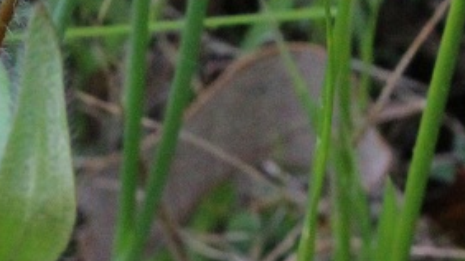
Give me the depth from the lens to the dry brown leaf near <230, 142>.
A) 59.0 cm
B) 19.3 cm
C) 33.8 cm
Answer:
B
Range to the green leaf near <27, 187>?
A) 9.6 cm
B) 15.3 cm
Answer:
B
